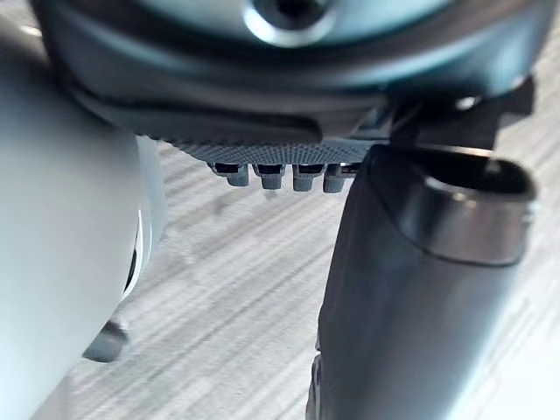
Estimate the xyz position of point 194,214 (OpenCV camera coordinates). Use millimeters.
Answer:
(-209, -22, 568)

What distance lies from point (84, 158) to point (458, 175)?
0.106 m

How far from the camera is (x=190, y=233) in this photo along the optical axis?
1.854 ft

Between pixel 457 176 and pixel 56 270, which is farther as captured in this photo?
pixel 56 270

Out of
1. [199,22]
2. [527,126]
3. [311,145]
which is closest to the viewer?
[199,22]

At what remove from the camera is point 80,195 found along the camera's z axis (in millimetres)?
86

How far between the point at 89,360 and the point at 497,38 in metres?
0.673

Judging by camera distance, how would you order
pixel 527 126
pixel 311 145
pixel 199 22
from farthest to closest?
pixel 527 126
pixel 311 145
pixel 199 22

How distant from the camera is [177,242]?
0.554 metres

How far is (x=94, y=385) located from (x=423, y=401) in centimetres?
64.8

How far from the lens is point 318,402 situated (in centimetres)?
7.5

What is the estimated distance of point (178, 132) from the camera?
0.060m

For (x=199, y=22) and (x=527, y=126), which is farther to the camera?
(x=527, y=126)

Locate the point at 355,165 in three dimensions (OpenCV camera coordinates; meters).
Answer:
(0.024, -0.021, 0.094)

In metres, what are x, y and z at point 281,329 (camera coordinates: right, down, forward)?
(-0.023, 0.266, 0.660)

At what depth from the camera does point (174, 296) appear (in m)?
0.554

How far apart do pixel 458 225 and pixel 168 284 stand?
0.595 m

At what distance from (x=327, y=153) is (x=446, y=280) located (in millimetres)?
42

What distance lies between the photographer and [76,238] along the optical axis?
0.087 metres

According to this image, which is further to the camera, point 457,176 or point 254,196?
point 254,196

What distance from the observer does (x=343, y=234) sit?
0.061m

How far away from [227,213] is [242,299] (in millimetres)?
208

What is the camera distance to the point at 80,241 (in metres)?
0.089
